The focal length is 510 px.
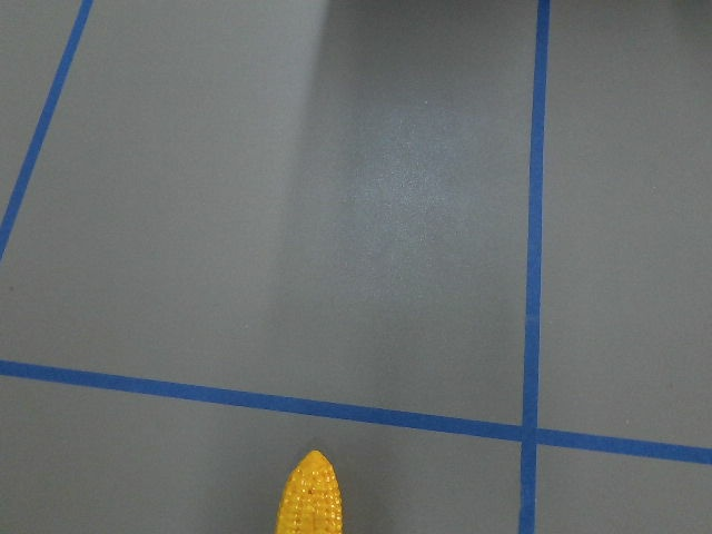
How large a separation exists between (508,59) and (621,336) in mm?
237

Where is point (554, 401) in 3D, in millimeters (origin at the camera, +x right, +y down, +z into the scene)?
(134, 92, 346)

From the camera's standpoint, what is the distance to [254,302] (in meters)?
0.371

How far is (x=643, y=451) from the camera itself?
0.335 metres

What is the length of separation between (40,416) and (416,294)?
27.4cm

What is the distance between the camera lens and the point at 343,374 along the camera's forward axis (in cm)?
35.4

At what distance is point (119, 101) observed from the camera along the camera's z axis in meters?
0.422

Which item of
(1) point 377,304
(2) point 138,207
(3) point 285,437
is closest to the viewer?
(3) point 285,437

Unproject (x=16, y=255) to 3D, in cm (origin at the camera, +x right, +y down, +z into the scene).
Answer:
(-25.6, -0.7, 38.6)

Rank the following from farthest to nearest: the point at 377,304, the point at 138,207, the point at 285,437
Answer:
the point at 138,207 → the point at 377,304 → the point at 285,437

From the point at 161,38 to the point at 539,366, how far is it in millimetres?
404

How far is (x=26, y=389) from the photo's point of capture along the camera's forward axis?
1.170 feet

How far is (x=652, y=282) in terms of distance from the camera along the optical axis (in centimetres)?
36.7

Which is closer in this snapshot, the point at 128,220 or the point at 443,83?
the point at 128,220

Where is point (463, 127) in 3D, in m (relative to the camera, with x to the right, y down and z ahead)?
(0.085, -0.109, 0.407)

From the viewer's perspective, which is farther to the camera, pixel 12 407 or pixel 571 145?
pixel 571 145

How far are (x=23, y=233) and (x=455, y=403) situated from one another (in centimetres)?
34.5

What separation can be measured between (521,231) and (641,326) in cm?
10.5

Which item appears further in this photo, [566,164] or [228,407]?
[566,164]

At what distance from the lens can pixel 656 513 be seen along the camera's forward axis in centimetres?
32.5

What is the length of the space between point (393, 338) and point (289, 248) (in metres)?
0.101

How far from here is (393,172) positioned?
0.397 m

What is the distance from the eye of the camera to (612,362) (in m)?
0.352
